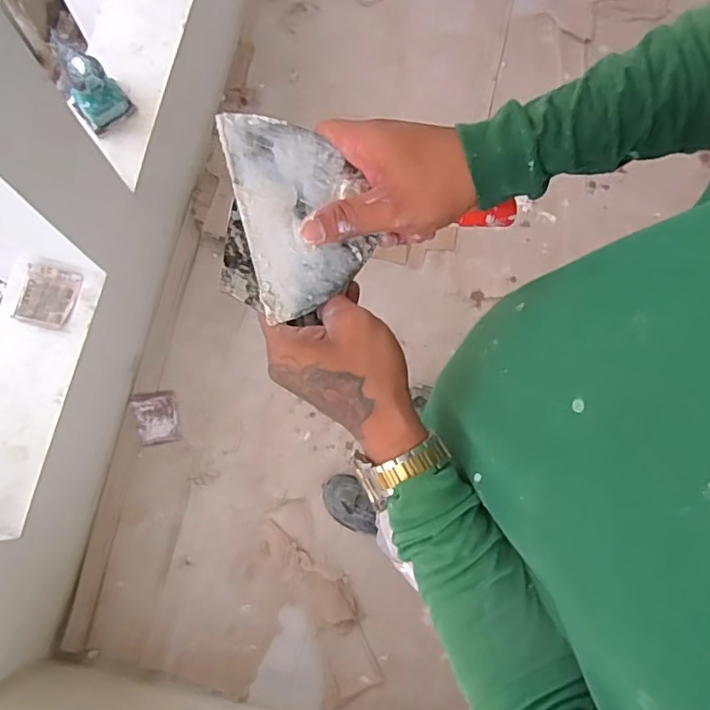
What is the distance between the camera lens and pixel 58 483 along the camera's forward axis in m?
1.281

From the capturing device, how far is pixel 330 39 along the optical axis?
1.750 metres

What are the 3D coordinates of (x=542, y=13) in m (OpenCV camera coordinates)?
(0.564, -1.029, 1.788)

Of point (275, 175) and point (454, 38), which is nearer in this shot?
point (275, 175)

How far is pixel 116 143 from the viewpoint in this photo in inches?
48.42

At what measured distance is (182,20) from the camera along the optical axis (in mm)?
1359

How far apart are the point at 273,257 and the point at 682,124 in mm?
268

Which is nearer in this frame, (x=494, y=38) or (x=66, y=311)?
(x=66, y=311)

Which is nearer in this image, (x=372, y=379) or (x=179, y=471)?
(x=372, y=379)

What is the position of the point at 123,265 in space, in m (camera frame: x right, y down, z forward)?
(-0.593, -0.229, 1.458)

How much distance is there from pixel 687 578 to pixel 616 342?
122 mm

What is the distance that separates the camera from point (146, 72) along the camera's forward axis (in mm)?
1318

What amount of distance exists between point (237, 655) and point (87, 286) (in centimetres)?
92.5

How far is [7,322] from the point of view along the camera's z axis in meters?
1.166

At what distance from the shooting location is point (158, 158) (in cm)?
150.4

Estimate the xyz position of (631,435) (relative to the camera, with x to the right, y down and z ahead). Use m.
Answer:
(0.109, 0.032, 0.228)

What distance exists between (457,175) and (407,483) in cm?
19.5

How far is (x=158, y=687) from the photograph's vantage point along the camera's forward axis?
126.5 cm

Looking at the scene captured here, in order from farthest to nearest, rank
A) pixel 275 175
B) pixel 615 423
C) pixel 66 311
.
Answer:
pixel 66 311 > pixel 275 175 > pixel 615 423

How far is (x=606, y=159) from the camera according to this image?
0.385 metres

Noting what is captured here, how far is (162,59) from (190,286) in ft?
1.761

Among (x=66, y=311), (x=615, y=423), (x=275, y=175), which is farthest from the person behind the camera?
(x=66, y=311)

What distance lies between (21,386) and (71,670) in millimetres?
647
